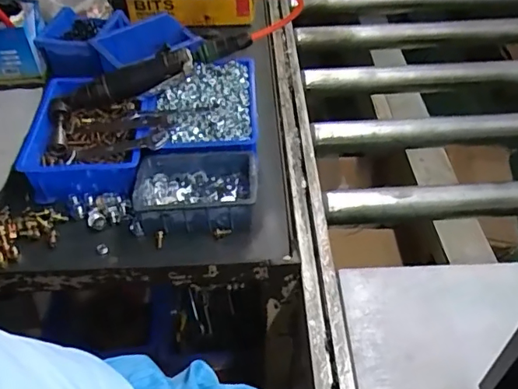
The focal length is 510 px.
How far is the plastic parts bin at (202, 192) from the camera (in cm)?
62.8
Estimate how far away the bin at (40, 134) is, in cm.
68.8
